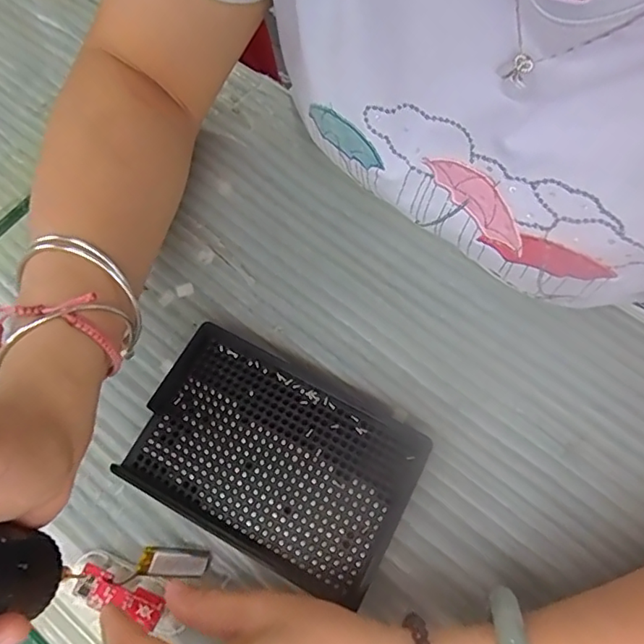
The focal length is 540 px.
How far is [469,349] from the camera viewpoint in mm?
314

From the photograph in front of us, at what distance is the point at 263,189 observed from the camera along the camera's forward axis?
0.361 metres

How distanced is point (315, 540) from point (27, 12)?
0.430 metres

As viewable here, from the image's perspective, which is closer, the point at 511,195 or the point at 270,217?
the point at 511,195

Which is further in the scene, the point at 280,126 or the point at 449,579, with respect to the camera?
the point at 280,126

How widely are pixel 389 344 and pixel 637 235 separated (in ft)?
0.481

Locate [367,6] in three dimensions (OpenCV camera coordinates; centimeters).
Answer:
(1.8, -12.3, 21.0)

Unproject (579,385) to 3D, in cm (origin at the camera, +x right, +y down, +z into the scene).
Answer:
(14.5, 3.6, 30.4)

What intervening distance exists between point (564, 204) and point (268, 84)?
25.0cm

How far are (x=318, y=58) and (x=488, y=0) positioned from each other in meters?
0.072

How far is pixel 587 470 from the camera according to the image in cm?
28.3

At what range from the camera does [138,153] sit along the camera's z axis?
285 millimetres

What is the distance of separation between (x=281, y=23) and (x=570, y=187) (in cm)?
17.3

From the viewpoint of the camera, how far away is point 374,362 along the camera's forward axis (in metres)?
0.312

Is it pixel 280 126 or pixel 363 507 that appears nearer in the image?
pixel 363 507

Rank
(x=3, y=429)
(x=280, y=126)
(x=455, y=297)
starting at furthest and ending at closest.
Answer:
1. (x=280, y=126)
2. (x=455, y=297)
3. (x=3, y=429)

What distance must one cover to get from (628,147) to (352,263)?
17.5cm

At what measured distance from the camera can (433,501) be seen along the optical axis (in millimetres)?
286

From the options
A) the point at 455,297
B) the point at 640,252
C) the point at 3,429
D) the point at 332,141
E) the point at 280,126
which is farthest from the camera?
the point at 280,126

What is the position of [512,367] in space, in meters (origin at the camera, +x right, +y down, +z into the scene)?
(0.109, 0.026, 0.308)

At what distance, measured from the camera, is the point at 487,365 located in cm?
31.0

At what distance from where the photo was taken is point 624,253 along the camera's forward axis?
209mm

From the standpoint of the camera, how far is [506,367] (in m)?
0.308
